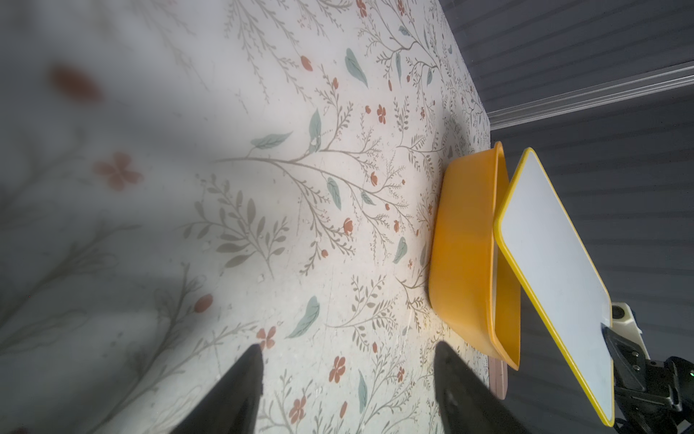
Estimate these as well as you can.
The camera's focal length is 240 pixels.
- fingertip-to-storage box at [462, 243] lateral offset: right by 12.9 cm
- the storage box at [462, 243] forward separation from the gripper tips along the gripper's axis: 16.7 cm
